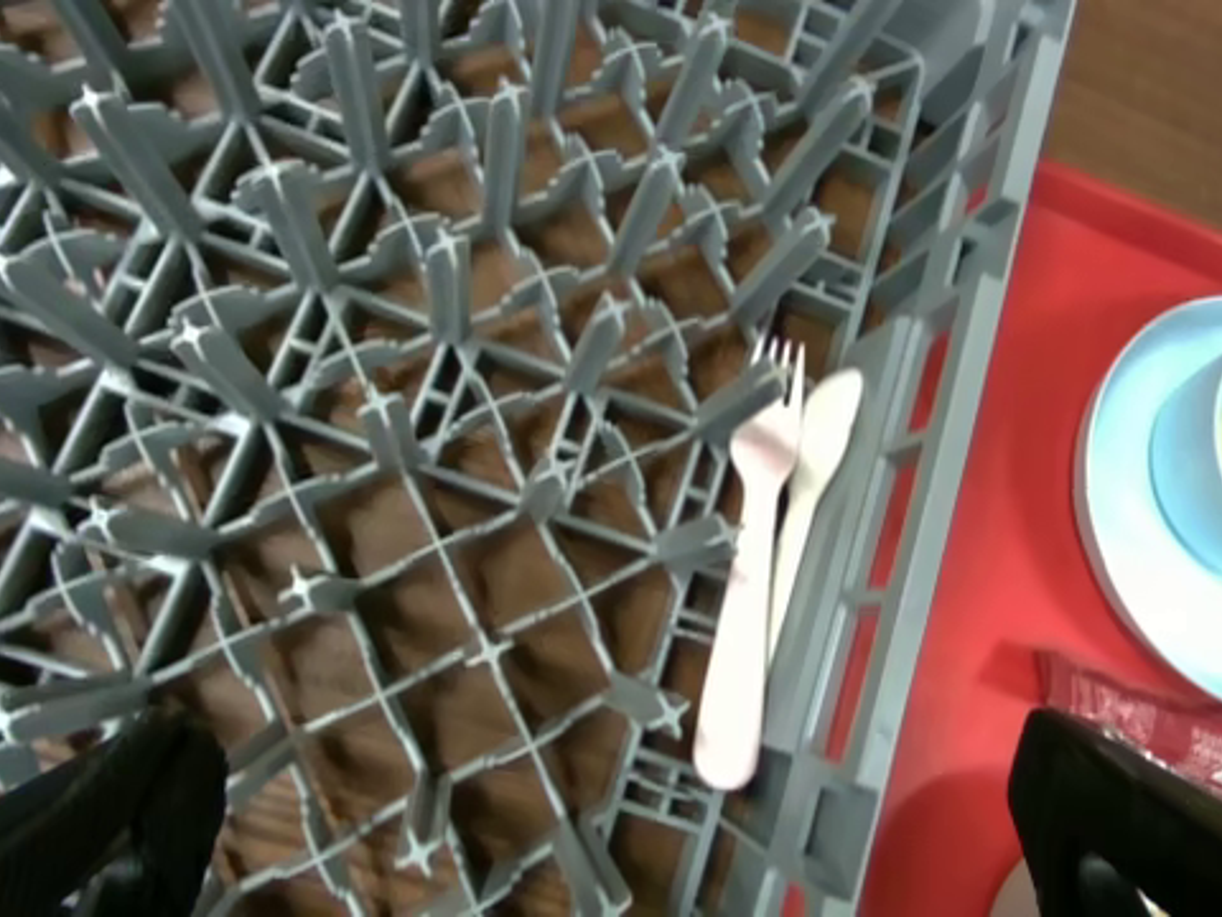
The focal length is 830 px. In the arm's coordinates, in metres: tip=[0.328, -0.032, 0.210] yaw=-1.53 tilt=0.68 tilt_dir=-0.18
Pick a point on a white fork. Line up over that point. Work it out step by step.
White fork: at (765, 436)
Where the gripper would land: (510, 671)
Error right in the picture ~ 0.089 m
Error up in the picture ~ 0.085 m
Picture right, in the arm's axes = (cos(yaw), sin(yaw)) = (cos(-1.53), sin(-1.53)) = (0.041, -0.999)
Picture up, in the arm's axes = (-sin(yaw), cos(yaw)) = (0.999, 0.041)
Move = error right * picture right + error up * picture up = 0.089 * (0.041, -0.999) + 0.085 * (0.999, 0.041) = (0.089, -0.085) m
Goal = tip + move = (0.328, -0.032) + (0.089, -0.085) = (0.417, -0.117) m
Distance to move = sqrt(0.089**2 + (-0.085)**2) = 0.123 m
Already lined up (within 0.02 m)? 0.123 >= 0.02, so no
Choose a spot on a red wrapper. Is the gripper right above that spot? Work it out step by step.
Red wrapper: at (1218, 747)
Where the gripper would land: (510, 671)
Error right in the picture ~ 0.294 m
Error up in the picture ~ -0.032 m
Picture right, in the arm's axes = (cos(yaw), sin(yaw)) = (cos(-1.53), sin(-1.53)) = (0.041, -0.999)
Picture up, in the arm's axes = (-sin(yaw), cos(yaw)) = (0.999, 0.041)
Move = error right * picture right + error up * picture up = 0.294 * (0.041, -0.999) + (-0.032) * (0.999, 0.041) = (-0.020, -0.295) m
Goal = tip + move = (0.328, -0.032) + (-0.020, -0.295) = (0.308, -0.327) m
Distance to move = sqrt((-0.020)**2 + (-0.295)**2) = 0.296 m
Lined up (within 0.02 m)? 0.296 >= 0.02, so no
